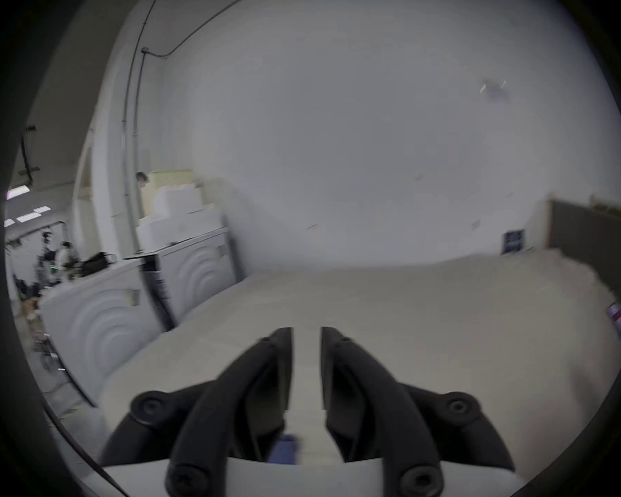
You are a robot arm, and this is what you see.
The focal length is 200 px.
Operator: Estimate depth: the spot at pixel (306, 115). Give it in millimeters.
Robot: 1019 mm
Operator: From this vantage point, how far off is the spot at pixel (245, 321) (millimeters)?
Robot: 760 mm
Operator: What is the distance between the spot at pixel (293, 322) and the spot at pixel (245, 321), measured point to point (millimeters)?
Robot: 215 mm
Operator: How much distance separates the camera from the spot at pixel (323, 145) (millimeters)?
Robot: 1046 mm
Operator: nearer the camera? the spot at pixel (211, 195) or the spot at pixel (382, 377)
Robot: the spot at pixel (382, 377)
Operator: Now determine: the spot at pixel (293, 322) or the spot at pixel (283, 269), which is farther from the camera?
Robot: the spot at pixel (283, 269)
Operator: Using depth, how far is the spot at pixel (323, 145) from the spot at pixel (211, 195) (millimeters)?
Robot: 974 mm
